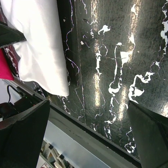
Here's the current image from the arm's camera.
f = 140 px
What depth would a depth sensor at the camera report for the black tabletop @ 133,52, in millimeters? -> 184
From pixel 53,56, how far is the black tabletop @ 133,52, in millimeters? -> 138
how far between pixel 13,122 and pixel 128,53
I need it in millimeters. -> 162
How far off is pixel 53,56 from whoever took this picture, in millimeters? -> 248
Which is closer to where the photo was taken from, pixel 163,76 or pixel 55,124? -> pixel 163,76
distance from camera to pixel 128,53, in millimeters? -> 190
